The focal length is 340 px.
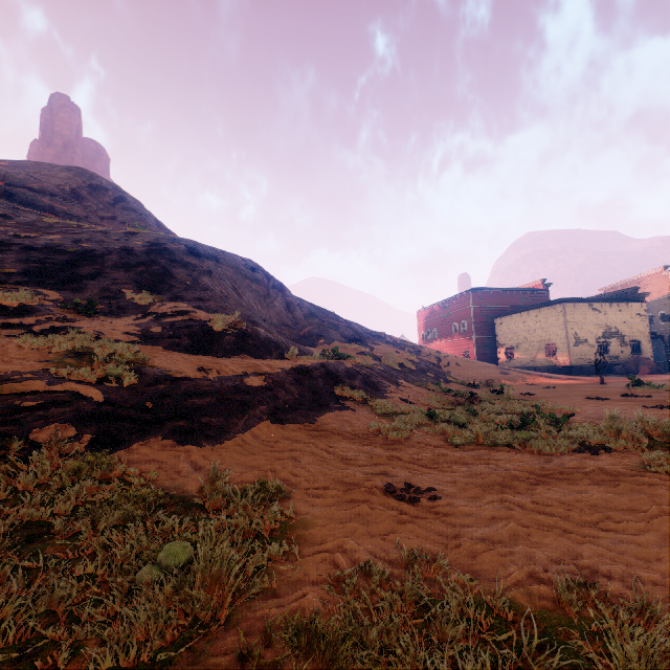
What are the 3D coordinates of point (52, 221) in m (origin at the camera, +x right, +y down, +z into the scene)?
(-14.67, -5.91, 17.42)

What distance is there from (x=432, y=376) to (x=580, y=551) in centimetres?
1830

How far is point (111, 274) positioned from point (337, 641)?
14697 mm

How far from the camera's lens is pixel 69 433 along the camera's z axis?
14.7ft

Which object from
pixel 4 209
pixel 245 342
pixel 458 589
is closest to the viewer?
pixel 458 589

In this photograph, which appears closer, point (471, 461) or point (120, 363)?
point (471, 461)

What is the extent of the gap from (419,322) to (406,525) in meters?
57.2

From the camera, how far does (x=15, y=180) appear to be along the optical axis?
23.2 metres

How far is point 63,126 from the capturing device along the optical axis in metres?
69.1

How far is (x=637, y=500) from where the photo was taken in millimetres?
3457

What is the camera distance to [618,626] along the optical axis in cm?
179

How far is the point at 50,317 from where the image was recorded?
8227 mm

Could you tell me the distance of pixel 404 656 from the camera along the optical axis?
5.22 ft

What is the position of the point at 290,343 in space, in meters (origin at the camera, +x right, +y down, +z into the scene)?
(-1.95, 0.39, 14.67)

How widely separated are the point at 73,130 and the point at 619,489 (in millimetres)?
99305

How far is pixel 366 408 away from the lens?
888 cm

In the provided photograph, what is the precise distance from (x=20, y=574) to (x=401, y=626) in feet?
8.04

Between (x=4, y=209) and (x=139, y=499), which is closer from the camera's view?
(x=139, y=499)

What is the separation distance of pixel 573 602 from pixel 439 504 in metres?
1.57

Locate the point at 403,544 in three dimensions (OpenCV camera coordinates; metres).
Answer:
(0.52, 1.60, 2.56)

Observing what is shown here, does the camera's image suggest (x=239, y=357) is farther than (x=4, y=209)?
No

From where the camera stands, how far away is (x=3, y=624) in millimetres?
1825

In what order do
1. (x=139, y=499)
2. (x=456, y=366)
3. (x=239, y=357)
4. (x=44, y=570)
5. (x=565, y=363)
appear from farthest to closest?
(x=565, y=363), (x=456, y=366), (x=239, y=357), (x=139, y=499), (x=44, y=570)
